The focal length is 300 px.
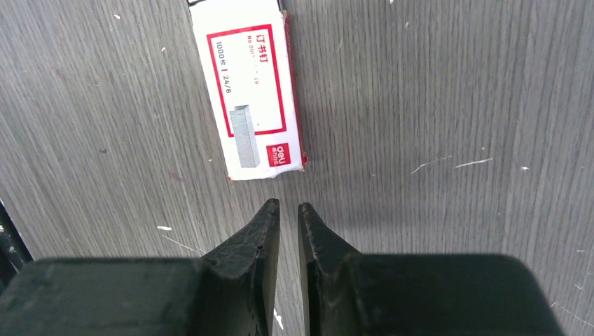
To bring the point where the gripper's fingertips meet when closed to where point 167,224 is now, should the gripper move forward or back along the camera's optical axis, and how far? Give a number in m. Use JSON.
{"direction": "forward", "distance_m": 0.025}

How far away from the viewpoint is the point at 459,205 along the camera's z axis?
0.156 meters

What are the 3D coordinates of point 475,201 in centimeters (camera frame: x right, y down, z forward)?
(9.4, 1.6, 15.5)

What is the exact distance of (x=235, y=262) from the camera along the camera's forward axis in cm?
7.5

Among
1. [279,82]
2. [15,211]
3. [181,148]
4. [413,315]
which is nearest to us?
[413,315]

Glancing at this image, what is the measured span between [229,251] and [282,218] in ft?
0.276

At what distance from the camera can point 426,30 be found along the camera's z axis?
127 millimetres

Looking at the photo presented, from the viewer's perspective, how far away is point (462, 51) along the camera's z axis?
0.129 m

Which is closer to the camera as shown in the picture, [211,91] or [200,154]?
[211,91]

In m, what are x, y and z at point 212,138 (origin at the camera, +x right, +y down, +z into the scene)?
(-0.041, -0.017, 0.152)

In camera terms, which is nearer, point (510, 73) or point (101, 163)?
point (510, 73)

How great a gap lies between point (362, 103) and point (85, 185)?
156mm

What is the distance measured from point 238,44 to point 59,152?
12.0cm

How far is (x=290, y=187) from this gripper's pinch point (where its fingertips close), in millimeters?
14

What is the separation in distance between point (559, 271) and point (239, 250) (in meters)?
0.187

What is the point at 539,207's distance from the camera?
0.503ft

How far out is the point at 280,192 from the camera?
161mm

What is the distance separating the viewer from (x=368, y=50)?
0.131m

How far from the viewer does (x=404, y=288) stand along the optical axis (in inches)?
1.26

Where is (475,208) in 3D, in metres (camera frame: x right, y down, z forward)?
(0.095, 0.019, 0.156)

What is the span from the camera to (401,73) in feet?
0.440

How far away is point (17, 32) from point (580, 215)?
0.288 metres

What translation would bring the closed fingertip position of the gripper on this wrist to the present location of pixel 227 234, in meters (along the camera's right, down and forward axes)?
(-0.035, 0.018, 0.025)

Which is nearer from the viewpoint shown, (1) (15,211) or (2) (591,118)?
(2) (591,118)

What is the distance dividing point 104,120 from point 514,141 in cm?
20.1

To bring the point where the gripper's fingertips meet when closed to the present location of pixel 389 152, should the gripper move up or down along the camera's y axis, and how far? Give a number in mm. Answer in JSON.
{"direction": "up", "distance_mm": 28}

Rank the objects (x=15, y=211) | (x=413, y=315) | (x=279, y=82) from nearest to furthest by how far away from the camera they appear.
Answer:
1. (x=413, y=315)
2. (x=279, y=82)
3. (x=15, y=211)
